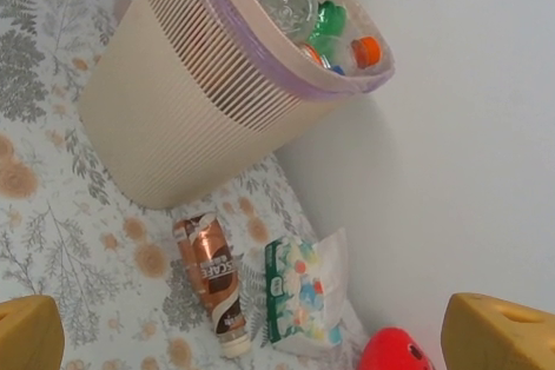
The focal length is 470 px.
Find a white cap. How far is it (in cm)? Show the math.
Position in the image: (239, 347)
Endpoints: (222, 352), (250, 341)
Span in pixels = √((250 − 222)² + (352 − 341)²) = 30 px
True span ≈ 3.3 cm
Depth = focal length × true span ÷ span in pixels = 470 × 3.3 ÷ 30 = 51.7 cm
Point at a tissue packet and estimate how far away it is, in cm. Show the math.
Position in the image: (308, 273)
Endpoints: (306, 242), (306, 355)
Span in pixels = 355 − 242 = 113 px
True span ≈ 14.4 cm
Depth = focal length × true span ÷ span in pixels = 470 × 14.4 ÷ 113 = 59.9 cm
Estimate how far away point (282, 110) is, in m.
0.438
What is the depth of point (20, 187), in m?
0.485
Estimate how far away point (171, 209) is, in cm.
60.1
